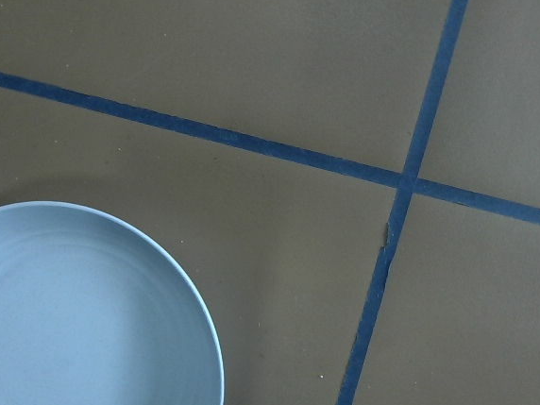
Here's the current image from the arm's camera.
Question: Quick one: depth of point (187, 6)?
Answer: The depth is 288 millimetres.

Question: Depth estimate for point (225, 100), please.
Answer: Its depth is about 291 millimetres.

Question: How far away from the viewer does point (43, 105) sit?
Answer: 299 millimetres from the camera.

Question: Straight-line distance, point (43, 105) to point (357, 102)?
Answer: 213 millimetres

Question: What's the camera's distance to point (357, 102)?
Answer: Estimated at 285 millimetres.

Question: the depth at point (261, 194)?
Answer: I'd say 293 millimetres.

